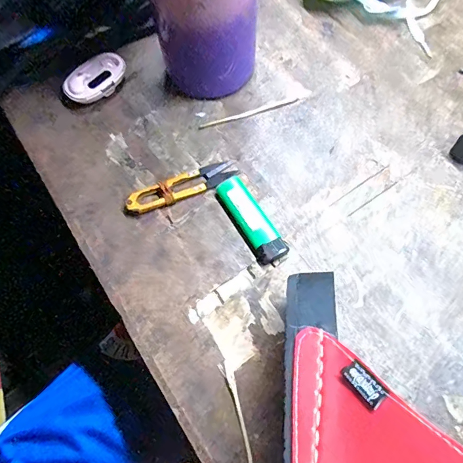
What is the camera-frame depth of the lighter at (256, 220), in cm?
33.1
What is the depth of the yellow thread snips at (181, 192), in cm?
34.6
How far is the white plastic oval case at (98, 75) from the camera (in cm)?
39.0
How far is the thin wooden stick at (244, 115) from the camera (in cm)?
37.4
